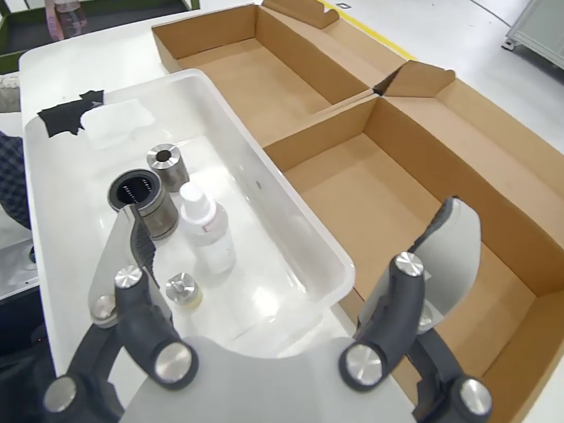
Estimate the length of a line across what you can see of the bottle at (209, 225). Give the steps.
Real span: about 3.3 cm
Endpoints: (184, 231), (228, 222)
Span in the image = sqrt((228 - 184)^2 + (231 - 222)^2) = 45 px
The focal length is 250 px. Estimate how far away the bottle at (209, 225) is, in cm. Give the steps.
Distance = focal length * real span / span in the image = 250 * 3.3 / 45 = 18.3 cm
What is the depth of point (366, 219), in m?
0.319
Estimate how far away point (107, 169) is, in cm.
33.6
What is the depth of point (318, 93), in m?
0.448
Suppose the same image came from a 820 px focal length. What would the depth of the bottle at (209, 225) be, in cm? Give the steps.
Distance = focal length * real span / span in the image = 820 * 3.3 / 45 = 60.1 cm
